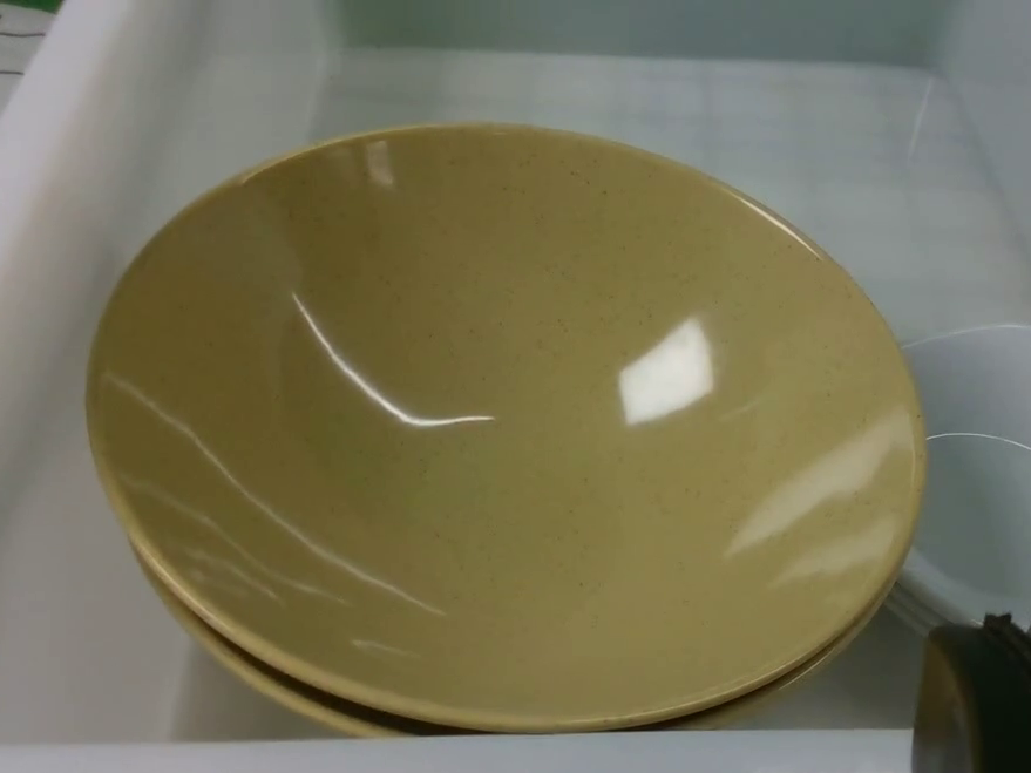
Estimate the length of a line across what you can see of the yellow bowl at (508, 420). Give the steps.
Actual size ≈ 20.7 cm
Opposite edges: (89, 407), (923, 449)
Size in the image = √((923 - 89)² + (449 - 407)²) = 835 px
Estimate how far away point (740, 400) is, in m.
0.343
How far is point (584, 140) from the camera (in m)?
0.355
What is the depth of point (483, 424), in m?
0.361
